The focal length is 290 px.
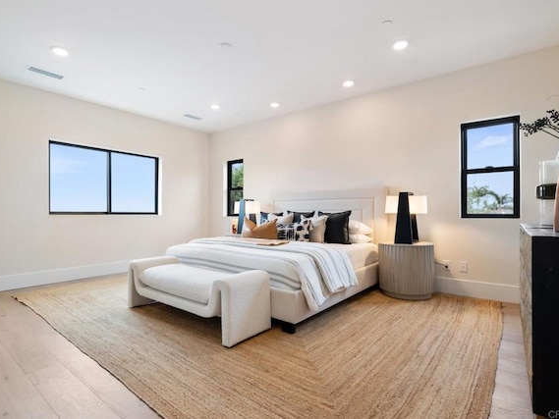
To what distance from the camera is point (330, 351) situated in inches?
86.6

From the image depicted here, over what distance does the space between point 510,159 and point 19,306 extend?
574 centimetres

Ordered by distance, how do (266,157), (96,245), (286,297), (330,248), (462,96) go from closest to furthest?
(286,297)
(330,248)
(462,96)
(96,245)
(266,157)

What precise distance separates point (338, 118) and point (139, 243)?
4.07 metres

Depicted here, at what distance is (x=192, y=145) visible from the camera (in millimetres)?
6129

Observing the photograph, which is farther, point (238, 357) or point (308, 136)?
point (308, 136)

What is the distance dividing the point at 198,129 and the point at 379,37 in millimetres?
4149

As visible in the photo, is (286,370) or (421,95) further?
(421,95)

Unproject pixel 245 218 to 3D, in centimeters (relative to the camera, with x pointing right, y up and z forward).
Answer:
(-56, -14, 471)

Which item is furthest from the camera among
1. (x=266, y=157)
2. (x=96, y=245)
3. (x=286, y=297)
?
(x=266, y=157)

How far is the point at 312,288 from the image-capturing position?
8.37 ft

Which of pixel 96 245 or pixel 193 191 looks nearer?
pixel 96 245

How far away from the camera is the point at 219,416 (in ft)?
4.84

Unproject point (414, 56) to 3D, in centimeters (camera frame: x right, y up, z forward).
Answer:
(149, 171, 335)

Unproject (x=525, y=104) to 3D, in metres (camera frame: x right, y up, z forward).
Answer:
(2.68, 1.15, 3.34)

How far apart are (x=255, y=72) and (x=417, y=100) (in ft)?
7.07

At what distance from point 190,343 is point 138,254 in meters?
3.49

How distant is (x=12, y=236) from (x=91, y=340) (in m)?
2.66

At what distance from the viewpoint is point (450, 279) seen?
377cm

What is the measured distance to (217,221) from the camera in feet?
20.9

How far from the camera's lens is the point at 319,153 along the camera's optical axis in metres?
4.86

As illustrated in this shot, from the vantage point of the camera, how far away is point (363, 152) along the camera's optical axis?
4413 mm

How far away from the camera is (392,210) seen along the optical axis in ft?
12.6
